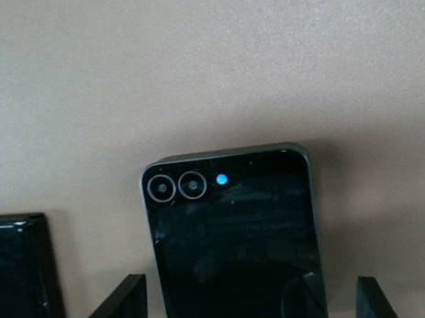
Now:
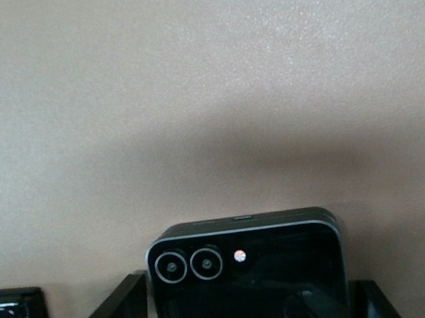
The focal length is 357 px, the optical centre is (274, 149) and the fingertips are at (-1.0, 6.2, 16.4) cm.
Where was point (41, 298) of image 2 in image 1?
[45, 222]
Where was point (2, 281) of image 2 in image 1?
[10, 207]
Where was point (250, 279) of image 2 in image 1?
[230, 200]
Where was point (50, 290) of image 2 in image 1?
[54, 216]
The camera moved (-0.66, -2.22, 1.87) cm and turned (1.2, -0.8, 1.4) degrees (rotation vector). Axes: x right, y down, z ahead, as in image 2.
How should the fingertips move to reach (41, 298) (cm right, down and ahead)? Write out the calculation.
Match in image 1: (45, 222)
Lens distortion: small
With the camera's turn undone = (45, 222) rotated by (-1.2, 0.8, -1.4) degrees = (53, 235)
Disparity in y = 235 - 298 = -63 px
Pixels from centre = 235 - 149 = 86 px
Depth = (focal length * move down - pixels from centre * move ahead) / disparity = (357 * (-2.22) - 86 * 1.87) / (-63) = (-792.54 - 160.82) / (-63) = -953.36 / (-63) = 15.1 cm
Right of the camera ≈ -10.0 cm
Down from the camera ≈ 6.4 cm
Offset = (right, down, depth) - fingertips = (-10.0, 6.4, 15.1) - (-1.0, 6.2, 16.4) = (-9.0, 0.2, -1.3) cm
Is that point where the fingertips would close? no
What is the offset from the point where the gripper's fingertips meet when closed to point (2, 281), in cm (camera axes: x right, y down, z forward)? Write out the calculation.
Match in image 1: (10, 207)
Lens distortion: small
With the camera's turn undone = (10, 207) rotated by (-1.2, 0.8, -1.4) degrees = (18, 220)
Disparity in y = 220 - 281 = -61 px
Pixels from centre = 220 - 149 = 71 px
Depth = (focal length * move down - pixels from centre * move ahead) / disparity = (357 * (-2.22) - 71 * 1.87) / (-61) = (-792.54 - 132.77) / (-61) = -925.31 / (-61) = 15.2 cm
Right of the camera = (x - centre x) * depth / focal length = (2 - 274) * 15.2 / 357 = -11.6 cm
Down from the camera = (y - centre y) * depth / focal length = (281 - 149) * 15.2 / 357 = 5.6 cm
Offset = (right, down, depth) - fingertips = (-11.6, 5.6, 15.2) - (-1.0, 6.2, 16.4) = (-10.6, -0.6, -1.2) cm
Is that point where the fingertips would close? no
